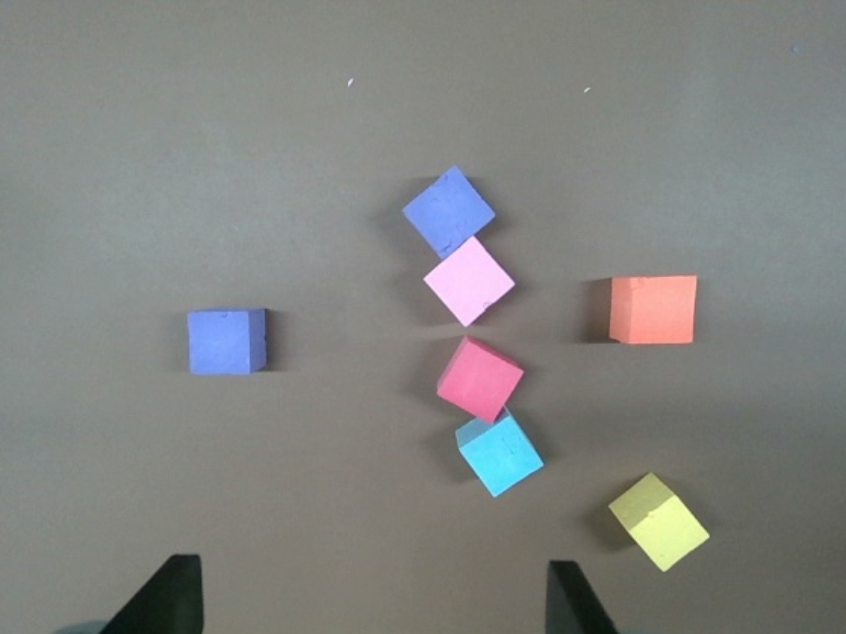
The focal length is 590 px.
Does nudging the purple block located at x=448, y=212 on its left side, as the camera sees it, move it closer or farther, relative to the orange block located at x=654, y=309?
closer
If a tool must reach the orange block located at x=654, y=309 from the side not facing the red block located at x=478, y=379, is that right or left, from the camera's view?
right
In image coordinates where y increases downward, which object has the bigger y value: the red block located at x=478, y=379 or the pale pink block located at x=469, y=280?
the red block
